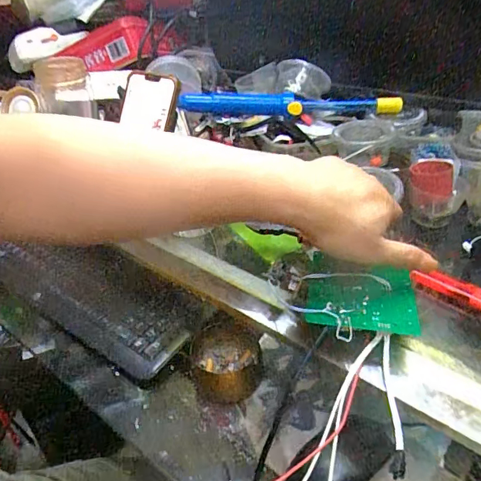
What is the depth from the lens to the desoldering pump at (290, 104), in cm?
59.0
